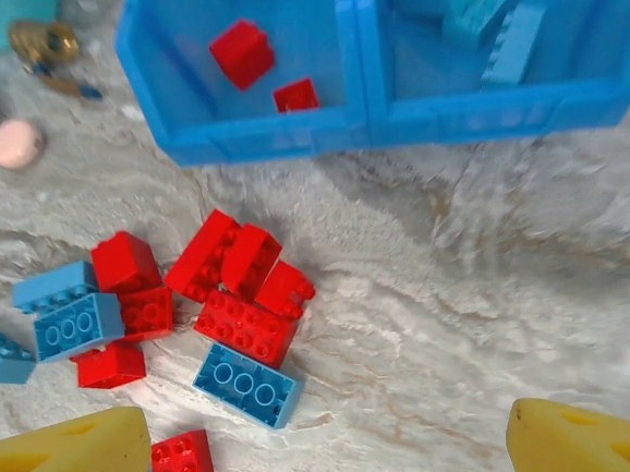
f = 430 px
range to the blue lego from gripper tips (mm):
196
fingertip approach offset of the pink disc (mm):
337
jaw alignment to the pink disc (mm; count right and up as positive):
-287, 5
